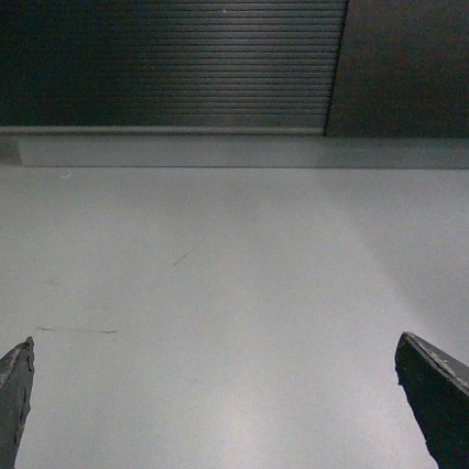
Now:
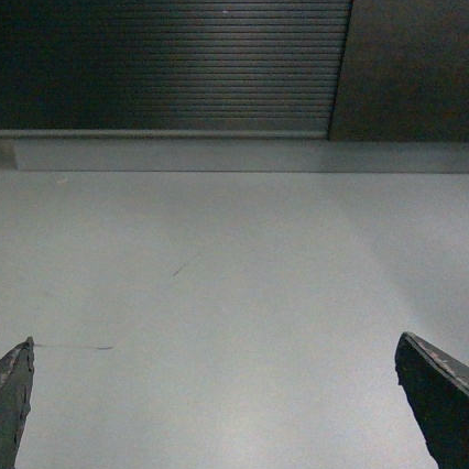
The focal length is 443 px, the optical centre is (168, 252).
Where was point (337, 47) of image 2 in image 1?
[335, 46]
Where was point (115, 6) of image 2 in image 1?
[116, 5]
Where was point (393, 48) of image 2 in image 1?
[390, 46]
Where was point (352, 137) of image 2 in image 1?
[350, 133]
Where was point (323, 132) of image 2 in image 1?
[320, 129]
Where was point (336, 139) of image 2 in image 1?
[333, 135]
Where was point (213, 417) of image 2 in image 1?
[212, 403]
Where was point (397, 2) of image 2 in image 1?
[394, 1]
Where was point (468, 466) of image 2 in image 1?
on the gripper
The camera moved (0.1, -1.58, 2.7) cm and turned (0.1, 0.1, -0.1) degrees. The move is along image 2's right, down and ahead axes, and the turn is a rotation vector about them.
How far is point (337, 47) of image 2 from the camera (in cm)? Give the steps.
Same point in image 1: (335, 46)
Lens distortion: small
Corrected for the turn = (335, 46) rotated by (-0.1, -0.1, 0.1) degrees = (334, 47)
Disparity in x = 334 - 337 = -3 px, too small to triangulate
Depth: about 153.7 cm
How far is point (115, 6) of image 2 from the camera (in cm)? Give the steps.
Same point in image 1: (116, 5)
Lens distortion: small
Corrected for the turn = (116, 5) rotated by (-0.1, -0.1, 0.1) degrees = (116, 6)
Disparity in x = 116 - 115 = 1 px, too small to triangulate
Depth: about 150.4 cm
